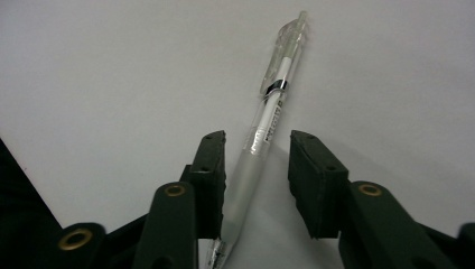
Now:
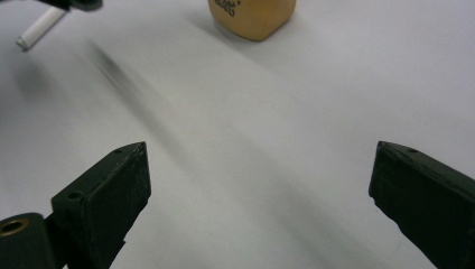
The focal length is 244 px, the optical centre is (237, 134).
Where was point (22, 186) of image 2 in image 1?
[60, 131]
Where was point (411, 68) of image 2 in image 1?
out of view
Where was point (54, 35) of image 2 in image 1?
out of view
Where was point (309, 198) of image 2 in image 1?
[444, 98]
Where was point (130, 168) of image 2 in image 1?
on the gripper
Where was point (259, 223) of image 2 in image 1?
[387, 133]
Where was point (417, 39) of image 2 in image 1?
out of view
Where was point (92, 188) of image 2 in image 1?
on the gripper
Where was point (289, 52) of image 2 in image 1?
out of view
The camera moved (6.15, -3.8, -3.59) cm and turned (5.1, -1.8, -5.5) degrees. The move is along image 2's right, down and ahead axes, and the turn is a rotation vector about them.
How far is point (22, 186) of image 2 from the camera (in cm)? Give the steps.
Match in image 1: (60, 131)
Lens distortion: small
Corrected for the turn = (60, 131) rotated by (-5.1, 1.8, 5.5) degrees = (72, 136)
Shift in x = 72 - 22 = 50 px
Pixels from centre = 72 - 237 = -165 px
Depth = (focal length × move right - pixels from centre × move ahead) / shift = (244 × 6.15 - (-165) × (-3.59)) / 50 = (1500.6 - 592.35) / 50 = 908.25 / 50 = 18.2 cm
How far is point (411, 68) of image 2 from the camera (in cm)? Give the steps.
Match in image 1: out of view, so can't triangulate
Depth by eye ≈ 19.2 cm
